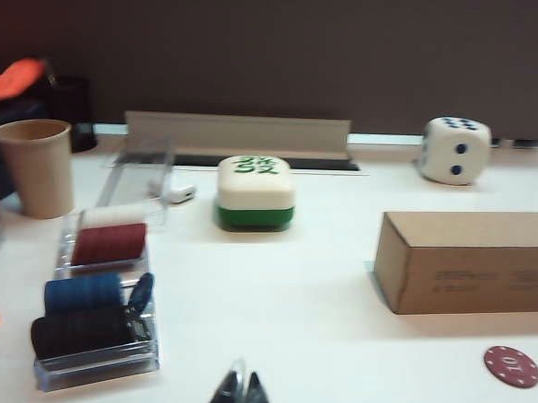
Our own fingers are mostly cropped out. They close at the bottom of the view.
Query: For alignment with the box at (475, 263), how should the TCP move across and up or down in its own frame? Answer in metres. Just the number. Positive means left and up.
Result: -0.164, -0.115
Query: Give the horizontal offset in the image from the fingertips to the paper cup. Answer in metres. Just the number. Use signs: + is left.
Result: +0.244
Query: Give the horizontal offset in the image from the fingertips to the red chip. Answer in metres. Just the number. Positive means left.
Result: -0.178
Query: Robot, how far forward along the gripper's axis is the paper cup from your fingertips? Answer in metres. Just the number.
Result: 0.333
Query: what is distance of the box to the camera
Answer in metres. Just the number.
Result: 0.340
